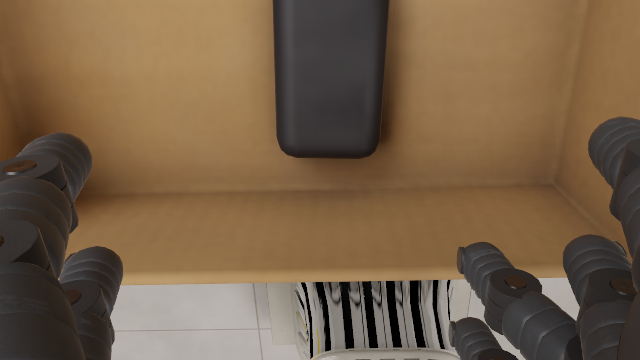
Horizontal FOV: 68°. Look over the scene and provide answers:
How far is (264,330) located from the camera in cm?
135.1

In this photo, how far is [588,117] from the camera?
253 mm

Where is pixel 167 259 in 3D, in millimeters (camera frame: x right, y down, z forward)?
(-75, 39, 232)

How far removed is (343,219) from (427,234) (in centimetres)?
4.6

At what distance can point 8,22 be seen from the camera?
10.33 inches

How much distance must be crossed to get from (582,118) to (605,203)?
0.163 ft

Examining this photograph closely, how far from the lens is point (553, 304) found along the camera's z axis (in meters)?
0.144

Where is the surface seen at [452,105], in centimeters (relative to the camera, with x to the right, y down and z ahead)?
(7.7, -4.4, 27.7)

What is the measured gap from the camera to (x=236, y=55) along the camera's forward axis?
26.8 cm

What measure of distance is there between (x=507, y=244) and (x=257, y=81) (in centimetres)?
16.1

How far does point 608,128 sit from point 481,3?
158mm

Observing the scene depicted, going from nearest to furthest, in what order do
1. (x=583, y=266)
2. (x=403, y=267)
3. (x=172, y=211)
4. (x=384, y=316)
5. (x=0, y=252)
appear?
(x=0, y=252), (x=583, y=266), (x=403, y=267), (x=172, y=211), (x=384, y=316)

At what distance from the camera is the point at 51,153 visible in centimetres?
11.3

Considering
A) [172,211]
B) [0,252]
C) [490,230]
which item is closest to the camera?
[0,252]

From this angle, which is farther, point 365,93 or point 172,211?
point 172,211

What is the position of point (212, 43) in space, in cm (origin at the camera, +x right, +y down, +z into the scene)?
(-6.0, -7.6, 26.5)

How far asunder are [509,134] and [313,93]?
12.3 cm

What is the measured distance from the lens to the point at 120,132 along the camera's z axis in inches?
11.34

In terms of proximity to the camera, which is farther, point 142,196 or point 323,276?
point 142,196

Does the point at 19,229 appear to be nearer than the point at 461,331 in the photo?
Yes

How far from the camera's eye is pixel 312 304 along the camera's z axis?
33.63 inches

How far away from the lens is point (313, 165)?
0.295 metres

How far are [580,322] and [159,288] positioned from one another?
130.3 cm
